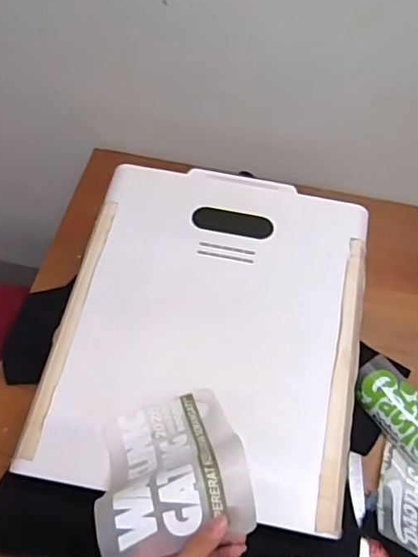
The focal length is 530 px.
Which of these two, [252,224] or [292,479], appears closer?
[292,479]

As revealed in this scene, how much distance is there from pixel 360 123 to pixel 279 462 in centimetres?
87.2

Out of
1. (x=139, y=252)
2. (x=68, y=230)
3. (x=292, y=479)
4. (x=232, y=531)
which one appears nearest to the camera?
(x=232, y=531)

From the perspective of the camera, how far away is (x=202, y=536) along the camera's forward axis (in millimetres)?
424

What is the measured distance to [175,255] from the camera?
2.561 ft

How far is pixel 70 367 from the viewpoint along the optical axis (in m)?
0.68

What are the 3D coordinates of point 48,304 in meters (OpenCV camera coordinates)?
(-0.272, 0.048, 0.898)

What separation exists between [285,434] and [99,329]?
28.3cm

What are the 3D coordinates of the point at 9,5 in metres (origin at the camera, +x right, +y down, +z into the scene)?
(-0.655, -0.880, 1.890)

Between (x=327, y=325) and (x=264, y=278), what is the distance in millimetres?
112

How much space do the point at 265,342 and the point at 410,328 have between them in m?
0.37

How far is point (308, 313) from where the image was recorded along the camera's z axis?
0.73 metres

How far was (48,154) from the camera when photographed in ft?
6.85

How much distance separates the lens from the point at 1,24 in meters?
1.91

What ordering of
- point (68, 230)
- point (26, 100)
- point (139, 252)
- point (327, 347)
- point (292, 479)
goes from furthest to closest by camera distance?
point (26, 100) → point (68, 230) → point (139, 252) → point (327, 347) → point (292, 479)

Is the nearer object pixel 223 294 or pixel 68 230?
pixel 223 294

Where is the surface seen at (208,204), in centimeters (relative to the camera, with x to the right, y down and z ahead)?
(0.0, -10.9, 83.6)

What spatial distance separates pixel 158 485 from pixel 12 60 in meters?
1.85

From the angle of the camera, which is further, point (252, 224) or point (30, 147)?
point (30, 147)

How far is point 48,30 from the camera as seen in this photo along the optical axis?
6.329ft

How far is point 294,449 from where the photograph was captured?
62.9 cm

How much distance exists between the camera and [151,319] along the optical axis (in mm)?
721

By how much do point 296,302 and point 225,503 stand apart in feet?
1.17
